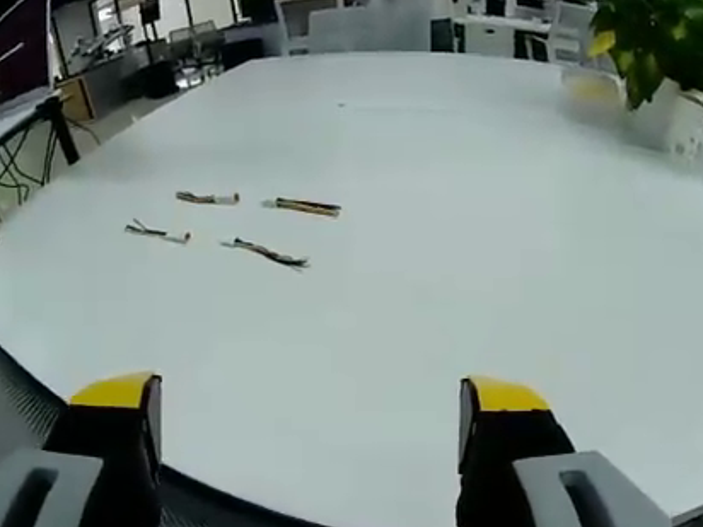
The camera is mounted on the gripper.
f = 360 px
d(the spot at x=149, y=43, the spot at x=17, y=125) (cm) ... 464.7
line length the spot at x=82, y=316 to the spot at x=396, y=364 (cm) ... 26.6
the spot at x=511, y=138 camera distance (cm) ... 46.2
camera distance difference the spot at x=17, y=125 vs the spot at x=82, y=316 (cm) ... 13.5
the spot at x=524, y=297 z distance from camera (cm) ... 25.2
